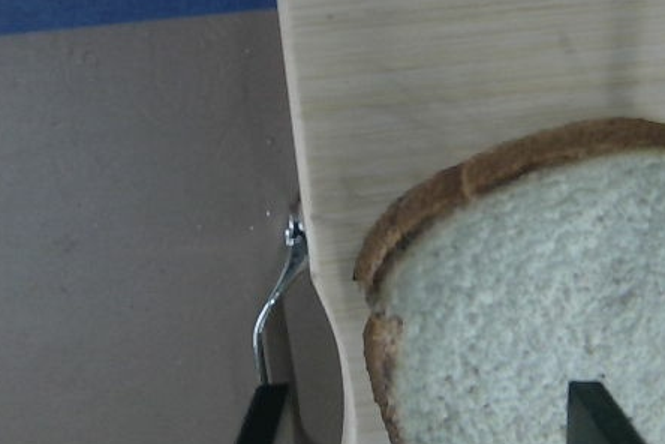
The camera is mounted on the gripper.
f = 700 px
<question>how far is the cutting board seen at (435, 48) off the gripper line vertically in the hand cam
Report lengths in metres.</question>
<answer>up 0.083</answer>
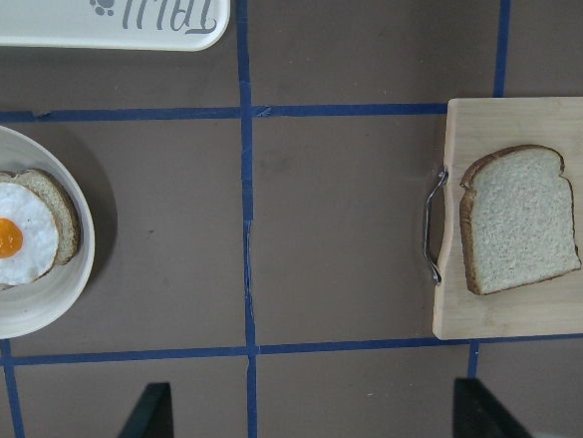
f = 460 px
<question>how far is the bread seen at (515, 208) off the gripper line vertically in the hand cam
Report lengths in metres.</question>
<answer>up 0.042</answer>
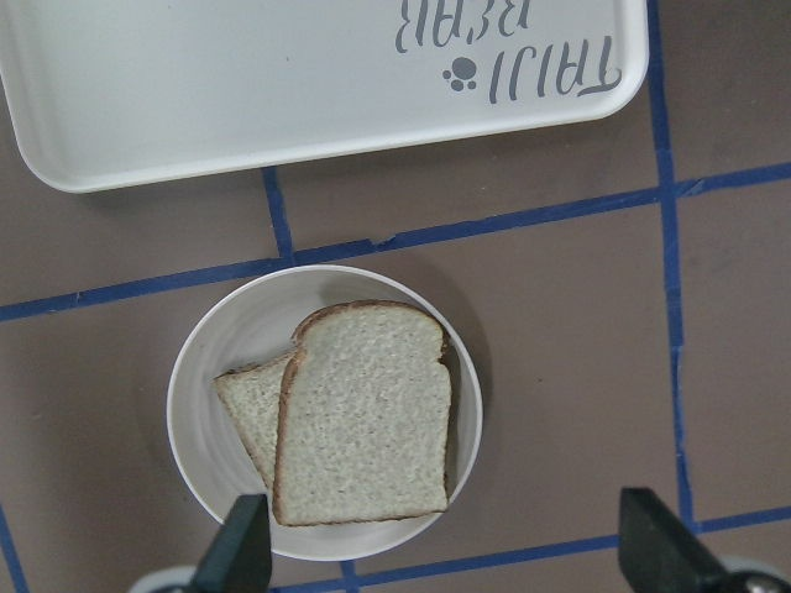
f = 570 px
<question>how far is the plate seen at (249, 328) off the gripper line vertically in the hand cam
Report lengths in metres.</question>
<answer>up 0.015</answer>
